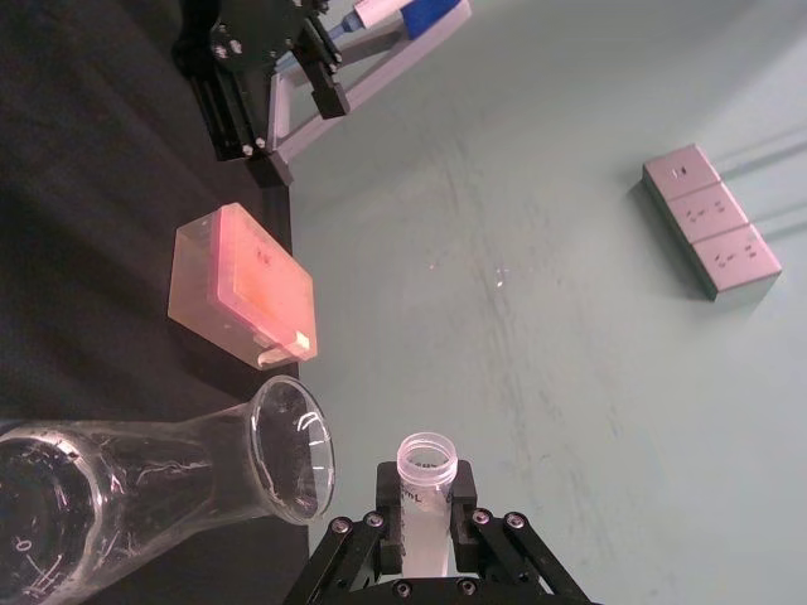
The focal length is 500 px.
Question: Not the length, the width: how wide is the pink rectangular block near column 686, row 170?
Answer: 3.5 inches

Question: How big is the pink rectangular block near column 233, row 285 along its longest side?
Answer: 5.4 inches

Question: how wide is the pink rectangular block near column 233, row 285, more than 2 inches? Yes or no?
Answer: yes

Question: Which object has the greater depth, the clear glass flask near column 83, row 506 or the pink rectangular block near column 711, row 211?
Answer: the pink rectangular block

